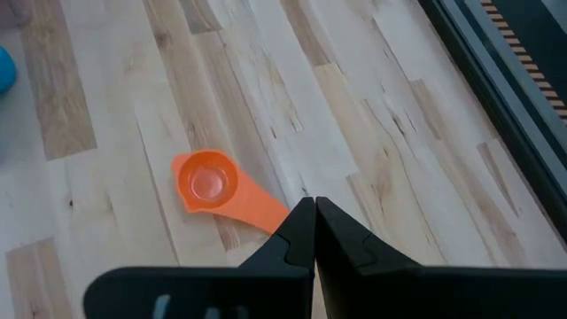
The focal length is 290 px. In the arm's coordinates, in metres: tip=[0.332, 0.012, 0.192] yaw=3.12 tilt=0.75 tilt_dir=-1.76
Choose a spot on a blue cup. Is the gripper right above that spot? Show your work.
Blue cup: pixel (6, 63)
Where the gripper would land: (269, 249)
Gap right in the image ≈ -0.274 m
Gap up in the image ≈ 0.174 m
Image right, in the arm's axes = (cos(yaw), sin(yaw)) = (cos(3.12), sin(3.12)) = (-1.000, 0.022)
Image up, in the arm's axes = (-sin(yaw), cos(yaw)) = (-0.022, -1.000)
Move = gap right × image right + gap up × image up = -0.274 × (-1.000, 0.022) + 0.174 × (-0.022, -1.000) = (0.270, -0.180) m
Target = tip + move = (0.332, 0.012) + (0.270, -0.180) = (0.602, -0.168) m
Distance to move = √(0.270² + (-0.180)²) = 0.324 m
Lined up (within 0.02 m)? 0.324 ≥ 0.02, so no
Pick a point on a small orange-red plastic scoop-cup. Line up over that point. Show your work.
Small orange-red plastic scoop-cup: pixel (219, 190)
Where the gripper would land: (269, 249)
Gap right in the image ≈ -0.054 m
Gap up in the image ≈ 0.057 m
Image right, in the arm's axes = (cos(yaw), sin(yaw)) = (cos(3.12), sin(3.12)) = (-1.000, 0.022)
Image up, in the arm's axes = (-sin(yaw), cos(yaw)) = (-0.022, -1.000)
Move = gap right × image right + gap up × image up = -0.054 × (-1.000, 0.022) + 0.057 × (-0.022, -1.000) = (0.053, -0.058) m
Target = tip + move = (0.332, 0.012) + (0.053, -0.058) = (0.385, -0.046) m
Distance to move = √(0.053² + (-0.058)²) = 0.079 m
Already lined up (within 0.02 m)? 0.079 ≥ 0.02, so no
